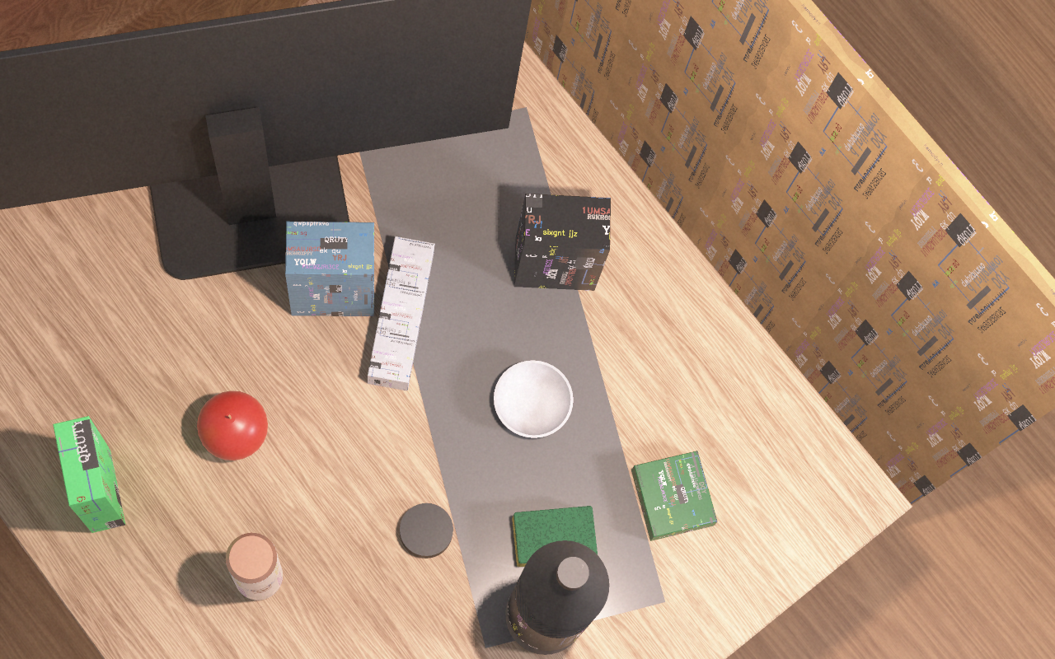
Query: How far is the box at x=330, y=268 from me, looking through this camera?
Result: About 6.6 feet.
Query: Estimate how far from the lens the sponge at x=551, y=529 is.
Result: 6.8 feet, roughly.
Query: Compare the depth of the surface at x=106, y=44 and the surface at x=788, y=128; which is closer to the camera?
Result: The surface at x=106, y=44 is closer to the camera.
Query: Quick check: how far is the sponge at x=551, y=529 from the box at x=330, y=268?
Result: Around 1.2 feet, point to point.
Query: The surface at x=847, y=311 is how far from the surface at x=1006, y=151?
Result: Estimated: 2.9 feet.
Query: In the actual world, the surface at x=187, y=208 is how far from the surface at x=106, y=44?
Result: Close to 1.5 feet.
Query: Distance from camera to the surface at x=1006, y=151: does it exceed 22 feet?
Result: No
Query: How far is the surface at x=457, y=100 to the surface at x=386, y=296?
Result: Approximately 0.8 feet.
